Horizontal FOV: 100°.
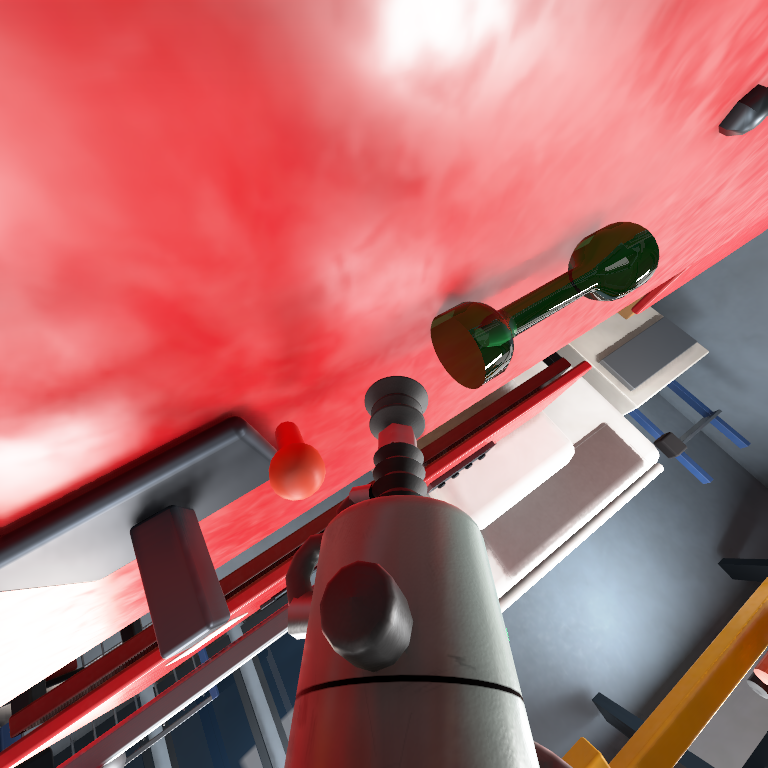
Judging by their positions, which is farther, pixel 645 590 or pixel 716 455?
pixel 716 455

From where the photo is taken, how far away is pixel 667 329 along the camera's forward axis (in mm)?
3407

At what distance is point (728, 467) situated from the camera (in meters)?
3.995

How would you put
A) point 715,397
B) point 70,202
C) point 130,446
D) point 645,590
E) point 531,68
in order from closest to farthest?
1. point 70,202
2. point 531,68
3. point 130,446
4. point 645,590
5. point 715,397

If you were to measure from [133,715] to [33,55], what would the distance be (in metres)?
0.296

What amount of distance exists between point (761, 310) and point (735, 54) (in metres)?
4.609

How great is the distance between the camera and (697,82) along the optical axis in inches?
8.75

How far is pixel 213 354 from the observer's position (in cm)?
16.8

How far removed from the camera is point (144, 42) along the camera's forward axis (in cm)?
7.8

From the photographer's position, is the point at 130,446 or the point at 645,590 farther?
the point at 645,590

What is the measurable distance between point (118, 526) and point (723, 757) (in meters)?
4.341

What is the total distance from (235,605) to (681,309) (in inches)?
200.48

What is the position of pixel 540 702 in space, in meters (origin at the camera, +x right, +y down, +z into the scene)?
(1.458, 2.967, 2.970)

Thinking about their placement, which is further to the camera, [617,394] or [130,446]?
[617,394]

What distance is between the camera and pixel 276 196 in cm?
12.4

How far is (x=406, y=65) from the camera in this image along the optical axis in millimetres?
114

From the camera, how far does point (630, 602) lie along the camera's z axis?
3.335 metres

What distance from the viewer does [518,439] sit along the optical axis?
89.43 inches

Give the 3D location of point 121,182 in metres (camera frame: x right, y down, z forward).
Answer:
(-0.079, -0.061, 0.096)

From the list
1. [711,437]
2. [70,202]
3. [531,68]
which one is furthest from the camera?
[711,437]

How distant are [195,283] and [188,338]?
3.1 centimetres

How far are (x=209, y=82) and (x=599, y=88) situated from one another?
203mm

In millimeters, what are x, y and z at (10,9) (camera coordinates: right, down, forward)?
(-77, -77, 66)
